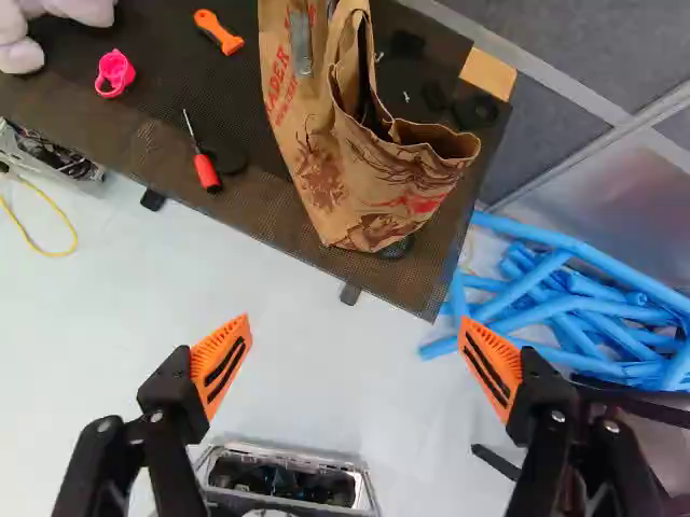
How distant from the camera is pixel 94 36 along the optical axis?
46.0cm

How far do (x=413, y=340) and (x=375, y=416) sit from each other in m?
0.330

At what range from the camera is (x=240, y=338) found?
6.35 inches

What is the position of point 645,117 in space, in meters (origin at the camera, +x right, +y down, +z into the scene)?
(0.640, -0.333, 0.546)

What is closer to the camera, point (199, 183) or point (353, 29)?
point (353, 29)

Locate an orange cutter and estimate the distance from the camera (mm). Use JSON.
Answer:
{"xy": [218, 32], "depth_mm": 481}

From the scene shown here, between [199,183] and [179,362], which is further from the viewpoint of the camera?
[199,183]

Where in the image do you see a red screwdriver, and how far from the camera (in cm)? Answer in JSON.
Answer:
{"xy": [206, 166], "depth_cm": 43.0}

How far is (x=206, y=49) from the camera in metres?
0.485

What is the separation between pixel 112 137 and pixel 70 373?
38.25 inches

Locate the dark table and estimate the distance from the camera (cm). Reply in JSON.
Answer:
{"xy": [253, 210], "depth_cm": 45.3}

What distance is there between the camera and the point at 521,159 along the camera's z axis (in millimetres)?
830

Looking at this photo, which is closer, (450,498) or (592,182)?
(592,182)

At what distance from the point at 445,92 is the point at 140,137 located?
0.591 metres

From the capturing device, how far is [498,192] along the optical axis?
3.303 feet

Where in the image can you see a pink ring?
[114, 73]

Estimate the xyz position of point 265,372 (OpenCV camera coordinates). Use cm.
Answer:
(-34.3, 39.6, 97.6)

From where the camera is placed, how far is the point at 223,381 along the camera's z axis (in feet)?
0.460

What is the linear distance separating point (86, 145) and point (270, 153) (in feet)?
1.021

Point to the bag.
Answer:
(372, 178)

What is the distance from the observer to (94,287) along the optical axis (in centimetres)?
95.0

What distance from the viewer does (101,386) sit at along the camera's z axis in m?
0.901
